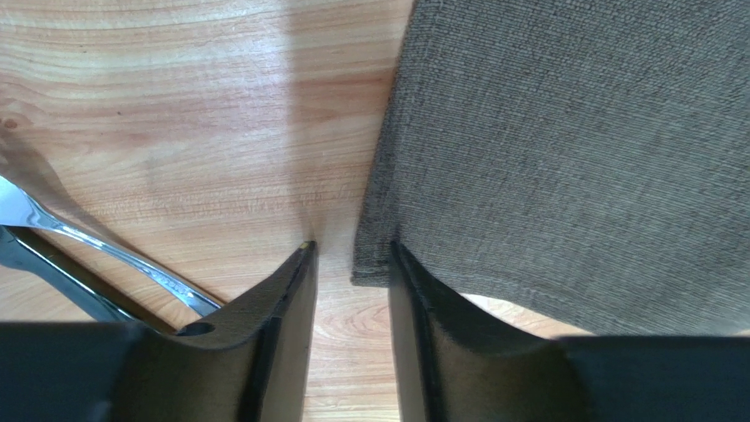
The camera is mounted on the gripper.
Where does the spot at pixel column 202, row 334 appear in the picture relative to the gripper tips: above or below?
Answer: Below
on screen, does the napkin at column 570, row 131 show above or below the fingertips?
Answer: Above
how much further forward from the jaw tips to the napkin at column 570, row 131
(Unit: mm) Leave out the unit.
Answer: 17
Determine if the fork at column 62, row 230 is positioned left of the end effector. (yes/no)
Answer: Yes
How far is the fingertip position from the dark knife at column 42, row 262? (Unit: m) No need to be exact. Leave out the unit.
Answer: 0.12
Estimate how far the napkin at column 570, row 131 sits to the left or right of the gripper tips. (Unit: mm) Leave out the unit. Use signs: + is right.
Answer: 68
